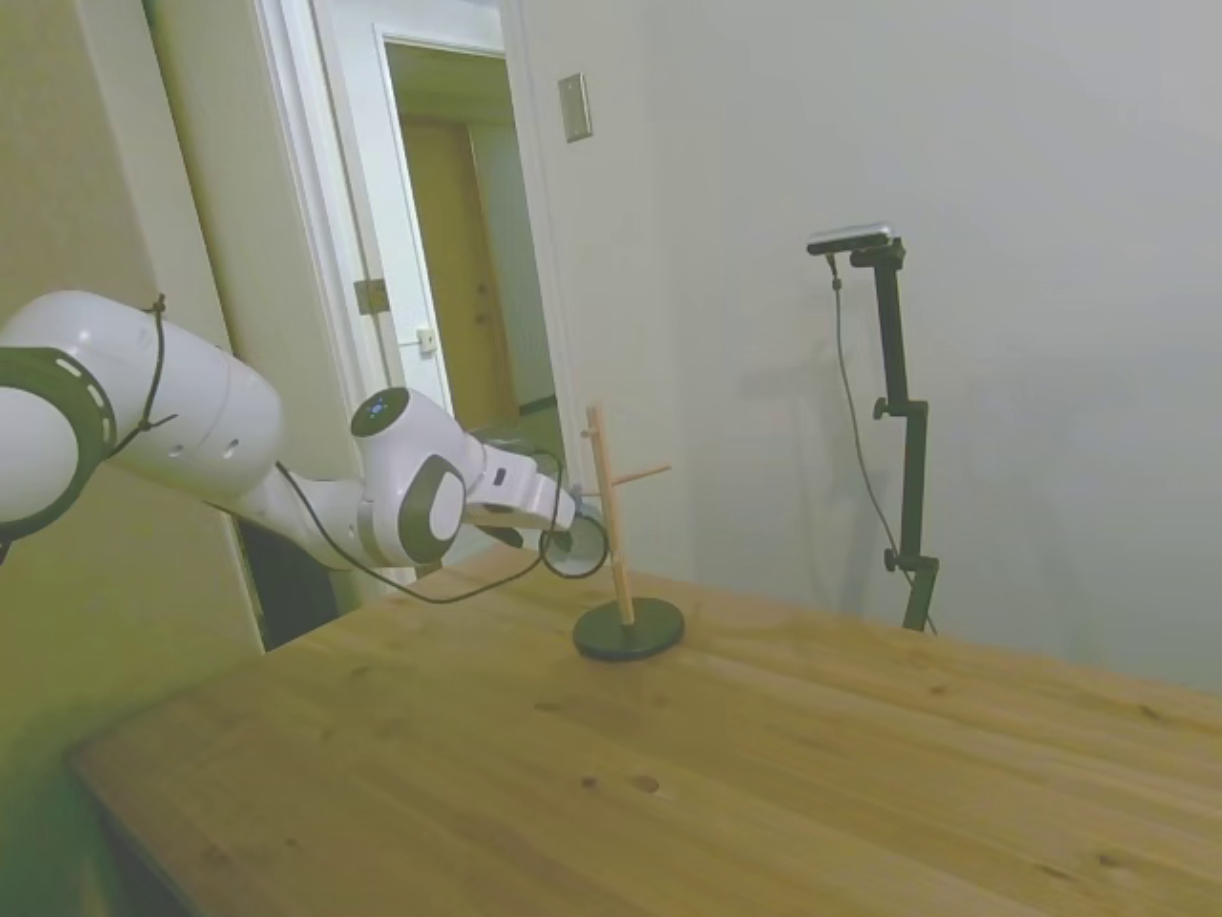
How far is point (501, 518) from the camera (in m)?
0.906
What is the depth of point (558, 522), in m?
0.865
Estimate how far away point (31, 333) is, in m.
0.453
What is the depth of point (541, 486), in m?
0.849
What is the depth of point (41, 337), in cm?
45.2
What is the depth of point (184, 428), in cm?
51.0
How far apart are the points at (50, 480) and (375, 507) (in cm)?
33.9
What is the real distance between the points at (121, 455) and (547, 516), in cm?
43.8
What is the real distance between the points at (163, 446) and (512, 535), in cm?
55.2
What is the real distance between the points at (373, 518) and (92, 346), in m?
0.302
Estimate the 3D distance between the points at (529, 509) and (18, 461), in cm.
51.0
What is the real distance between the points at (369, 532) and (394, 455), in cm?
7.7
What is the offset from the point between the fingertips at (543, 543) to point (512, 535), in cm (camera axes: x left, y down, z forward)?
4.2, -1.0, 0.6
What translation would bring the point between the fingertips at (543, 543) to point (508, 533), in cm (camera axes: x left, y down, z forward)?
4.6, -1.3, -0.2
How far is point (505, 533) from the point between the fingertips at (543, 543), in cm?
5.3
